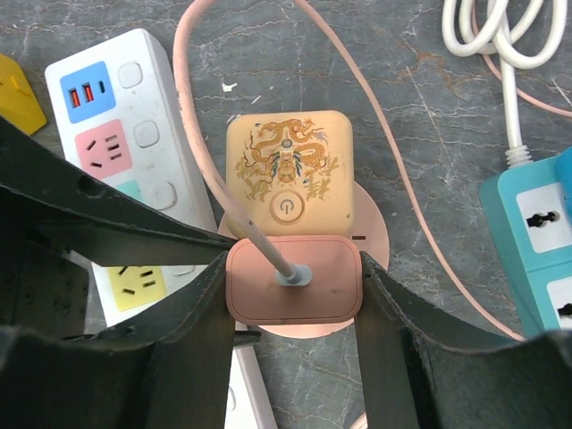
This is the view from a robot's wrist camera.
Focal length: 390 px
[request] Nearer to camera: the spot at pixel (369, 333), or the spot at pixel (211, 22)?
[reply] the spot at pixel (369, 333)
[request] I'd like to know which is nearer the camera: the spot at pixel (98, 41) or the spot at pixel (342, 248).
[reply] the spot at pixel (342, 248)
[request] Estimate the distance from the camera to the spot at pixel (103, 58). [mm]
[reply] 255 millimetres
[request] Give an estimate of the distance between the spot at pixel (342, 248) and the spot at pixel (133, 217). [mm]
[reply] 78 millimetres
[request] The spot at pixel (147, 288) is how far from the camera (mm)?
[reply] 235 millimetres
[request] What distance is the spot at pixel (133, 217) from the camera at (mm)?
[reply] 144 millimetres
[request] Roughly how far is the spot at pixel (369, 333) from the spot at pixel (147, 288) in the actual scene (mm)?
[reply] 166 millimetres
